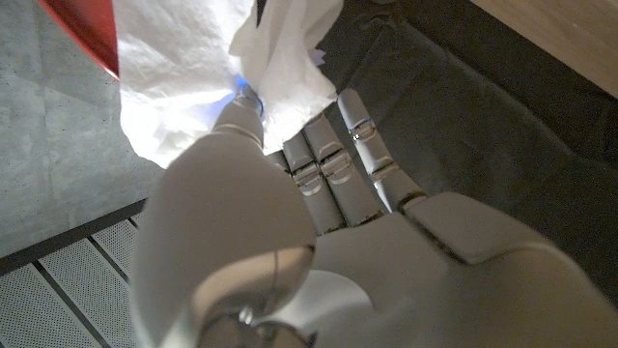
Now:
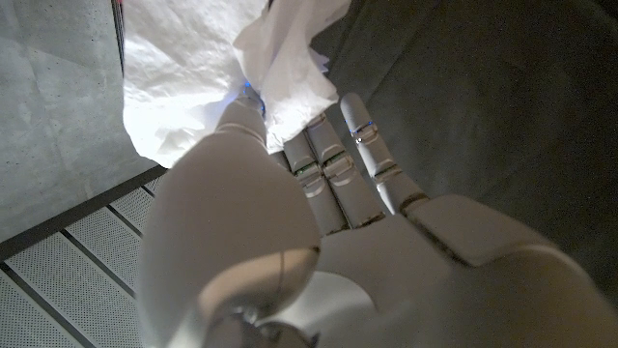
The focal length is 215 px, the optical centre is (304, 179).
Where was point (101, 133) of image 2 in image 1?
[97, 165]
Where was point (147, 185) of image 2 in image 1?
[133, 216]
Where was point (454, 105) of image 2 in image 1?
[423, 172]
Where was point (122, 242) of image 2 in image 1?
[97, 277]
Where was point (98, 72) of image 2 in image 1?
[105, 110]
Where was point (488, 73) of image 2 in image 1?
[449, 149]
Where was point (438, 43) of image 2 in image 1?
[408, 121]
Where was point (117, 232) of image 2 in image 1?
[94, 266]
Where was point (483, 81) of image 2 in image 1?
[445, 155]
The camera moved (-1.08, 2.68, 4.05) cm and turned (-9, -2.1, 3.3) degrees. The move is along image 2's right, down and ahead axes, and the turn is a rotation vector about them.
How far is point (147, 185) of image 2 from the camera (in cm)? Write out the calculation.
Match in image 1: (133, 216)
Lens distortion: small
Without the rotation = (133, 216) rotated by (9, 2.1, -3.3) degrees = (150, 190)
Shift in y = 190 - 185 = 5 px, too small to triangulate
Estimated depth ≈ 133.8 cm
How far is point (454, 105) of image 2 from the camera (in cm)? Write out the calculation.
Match in image 1: (423, 172)
Lens distortion: small, but non-square pixels can throw off triangulation
Estimated depth ≈ 39.8 cm
